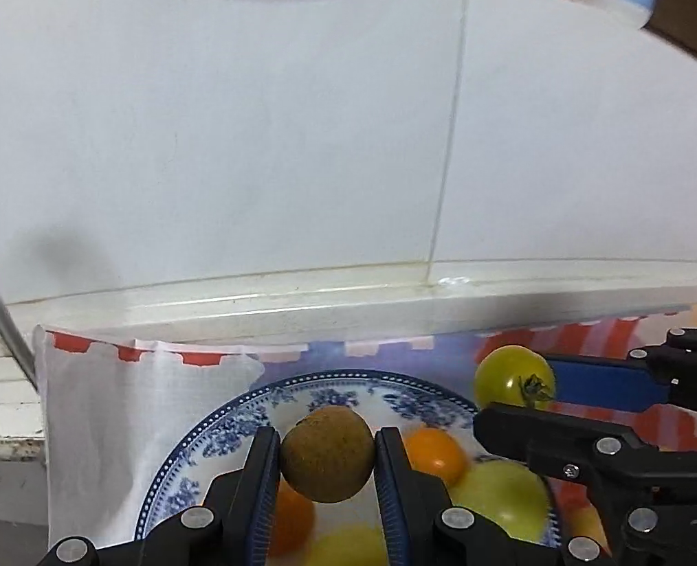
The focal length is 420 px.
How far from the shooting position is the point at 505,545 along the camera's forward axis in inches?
2.48

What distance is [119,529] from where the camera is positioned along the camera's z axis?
0.537 feet

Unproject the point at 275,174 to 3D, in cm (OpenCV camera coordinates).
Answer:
(-3.8, -5.9, 22.0)

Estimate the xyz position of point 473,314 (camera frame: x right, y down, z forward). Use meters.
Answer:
(0.088, 0.021, 0.288)

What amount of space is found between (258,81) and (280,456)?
0.556 feet

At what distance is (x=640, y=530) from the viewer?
0.198 feet

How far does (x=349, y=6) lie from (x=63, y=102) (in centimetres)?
15.0

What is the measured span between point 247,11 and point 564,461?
8.47 inches

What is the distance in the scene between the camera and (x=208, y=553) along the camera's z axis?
0.07 m

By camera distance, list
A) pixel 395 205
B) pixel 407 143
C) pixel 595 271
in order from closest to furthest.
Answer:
pixel 407 143, pixel 395 205, pixel 595 271

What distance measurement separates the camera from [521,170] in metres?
0.24

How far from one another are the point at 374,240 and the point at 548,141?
0.13 metres

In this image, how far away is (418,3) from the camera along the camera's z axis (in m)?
0.17

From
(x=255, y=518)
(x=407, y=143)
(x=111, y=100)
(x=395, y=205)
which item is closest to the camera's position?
(x=255, y=518)

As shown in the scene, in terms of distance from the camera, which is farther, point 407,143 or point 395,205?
point 395,205

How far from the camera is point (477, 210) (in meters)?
0.26

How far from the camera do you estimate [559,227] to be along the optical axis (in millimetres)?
274

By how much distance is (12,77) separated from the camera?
0.486ft

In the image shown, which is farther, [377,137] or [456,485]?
[377,137]

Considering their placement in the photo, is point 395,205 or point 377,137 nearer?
point 377,137

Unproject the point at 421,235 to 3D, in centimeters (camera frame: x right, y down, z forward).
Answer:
(4.6, -3.0, 26.1)

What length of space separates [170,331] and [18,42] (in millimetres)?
200

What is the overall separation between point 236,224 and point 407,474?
0.590 feet
